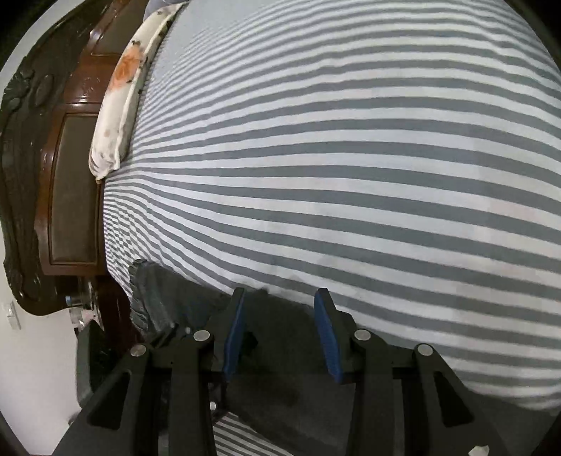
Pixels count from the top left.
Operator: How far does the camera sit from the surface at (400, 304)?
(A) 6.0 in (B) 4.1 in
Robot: B
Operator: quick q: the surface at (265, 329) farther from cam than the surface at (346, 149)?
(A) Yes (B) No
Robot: A
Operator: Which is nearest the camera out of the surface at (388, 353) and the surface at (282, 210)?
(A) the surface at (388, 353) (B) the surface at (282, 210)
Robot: A
